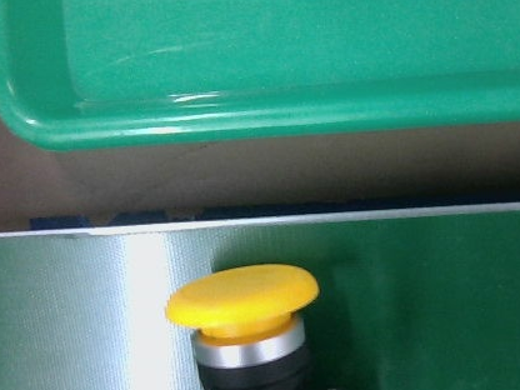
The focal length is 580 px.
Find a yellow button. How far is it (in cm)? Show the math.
Pixel: (245, 303)
Edges: (168, 316), (317, 292)
Size in the image = sqrt((317 - 168)**2 + (316 - 292)**2) = 151 px
Physical size ~ 4.0 cm
Distance = focal length * physical size / size in the image = 580 * 4.0 / 151 = 15.4 cm
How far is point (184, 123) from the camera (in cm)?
20.6
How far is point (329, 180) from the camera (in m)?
0.23
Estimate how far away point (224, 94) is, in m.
0.23
